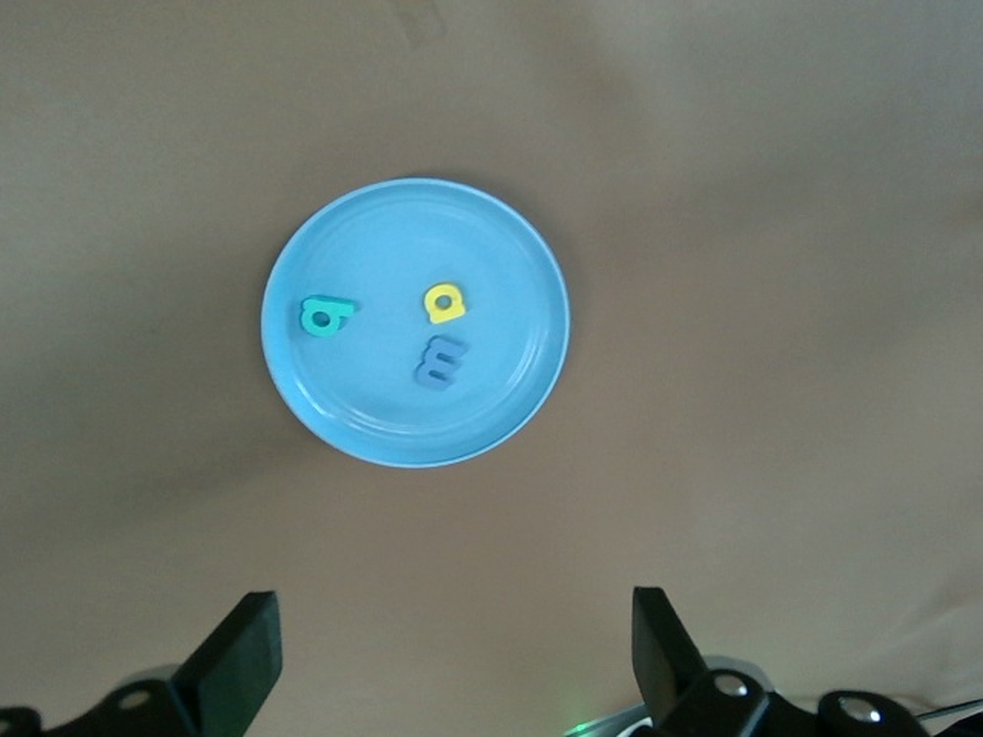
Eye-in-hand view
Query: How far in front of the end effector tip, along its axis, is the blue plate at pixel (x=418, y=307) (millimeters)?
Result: 246 millimeters.
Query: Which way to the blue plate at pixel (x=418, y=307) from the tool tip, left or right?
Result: Left.
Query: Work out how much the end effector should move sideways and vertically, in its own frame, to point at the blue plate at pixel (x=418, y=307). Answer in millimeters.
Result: 43 millimeters left / 86 millimeters up.
